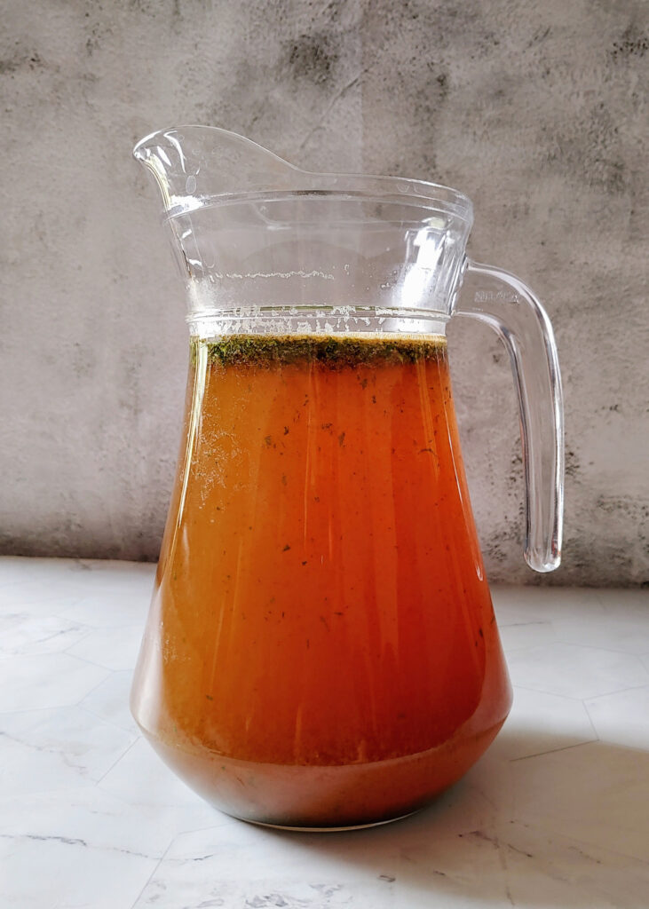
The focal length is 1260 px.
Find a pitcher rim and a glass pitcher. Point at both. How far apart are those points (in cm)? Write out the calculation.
Pitcher rim: at (323, 178), depth ~ 41.3 cm
Glass pitcher: at (328, 492), depth ~ 41.3 cm
Gap across the image ~ 10.3 cm
Depth gap = 41.3 - 41.3 = 0.0 cm
Distance = sqrt(gap across the image**2 + depth gap**2) = sqrt(10.3**2 + 0.0**2) = 10.3 cm
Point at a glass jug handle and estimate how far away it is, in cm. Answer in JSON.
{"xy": [533, 396], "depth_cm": 47.5}
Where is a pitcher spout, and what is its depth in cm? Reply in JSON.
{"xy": [209, 165], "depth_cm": 43.5}
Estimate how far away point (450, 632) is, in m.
0.428
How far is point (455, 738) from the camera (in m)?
0.426
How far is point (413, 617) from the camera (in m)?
0.418
